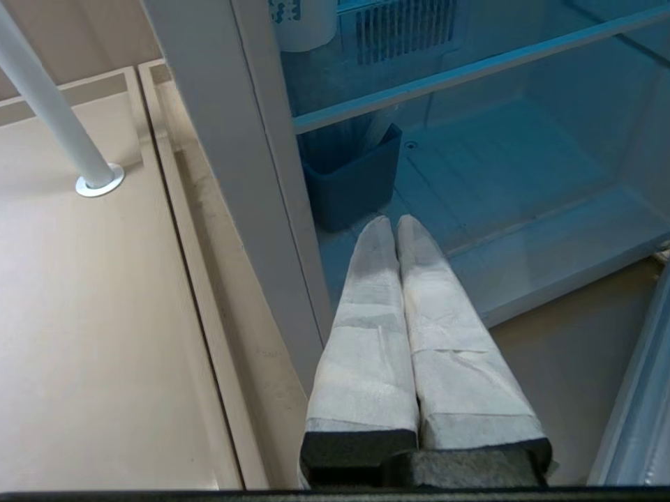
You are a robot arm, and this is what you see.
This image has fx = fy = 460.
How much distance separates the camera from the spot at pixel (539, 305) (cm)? 41 centimeters
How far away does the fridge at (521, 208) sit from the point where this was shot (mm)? 416 millimeters
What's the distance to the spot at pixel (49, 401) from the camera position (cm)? 40 centimeters
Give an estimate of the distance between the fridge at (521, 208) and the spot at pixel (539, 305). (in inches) 4 inches
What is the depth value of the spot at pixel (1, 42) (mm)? 429 millimeters
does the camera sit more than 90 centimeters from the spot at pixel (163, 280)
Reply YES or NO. NO
